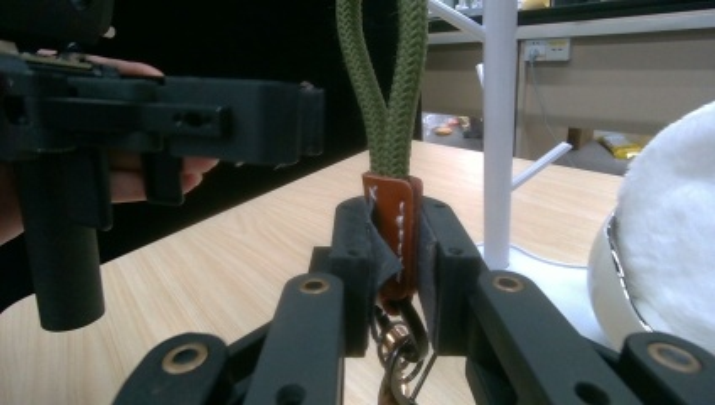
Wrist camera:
how far away is the white post stand near 499,127 from the camera in this shot
Approximately 24.6 centimetres.
How much more remote from the camera is the spot at 612,37 than the white plush toy near 675,220?
Close to 108.8 centimetres.
Please tell me the depth of the spot at 297,181 as seen from the camera.
I'd estimate 53.8 centimetres.
What's the depth of the spot at 597,166 in this frame?
I'd estimate 178.7 centimetres.
How far away does the spot at 154,91 sit from the point where this was shot?
Close to 9.6 centimetres.
What's the distance to the spot at 538,41 from the camera position?
Estimated at 142.7 centimetres.
What depth does the camera see the spot at 666,56 at?
Roughly 117.4 centimetres.
How far off is the spot at 592,85 from whoever took this picture?
136.5 centimetres.
